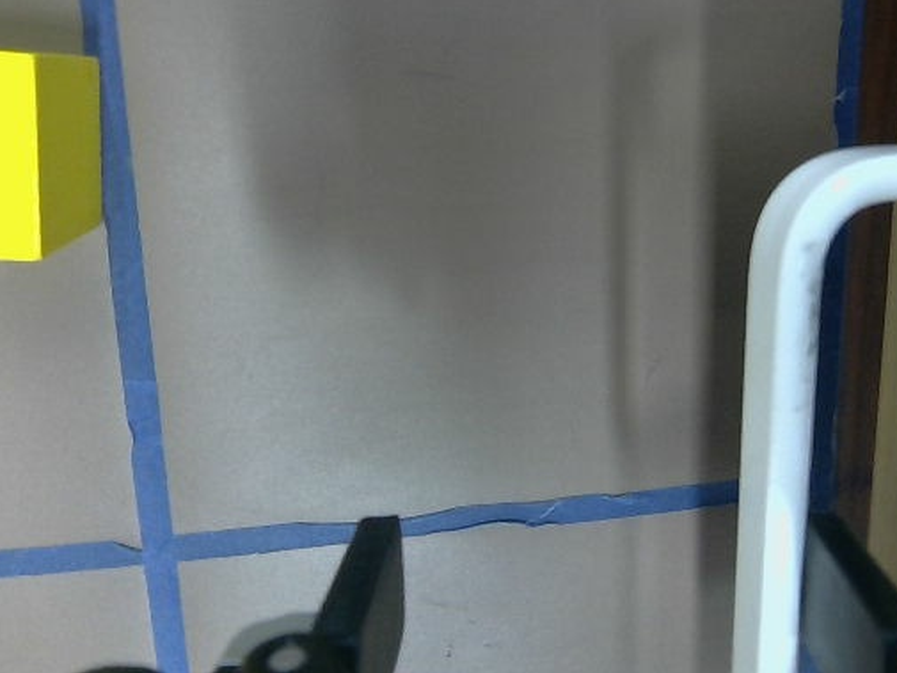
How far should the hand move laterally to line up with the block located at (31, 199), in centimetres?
About 13.6 cm to the left, I think.
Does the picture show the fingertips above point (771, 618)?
Yes.
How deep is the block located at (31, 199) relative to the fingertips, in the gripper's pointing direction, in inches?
Around 1.9 in forward.
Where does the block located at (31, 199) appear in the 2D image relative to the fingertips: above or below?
In the 2D image, the block located at (31, 199) is above the fingertips.
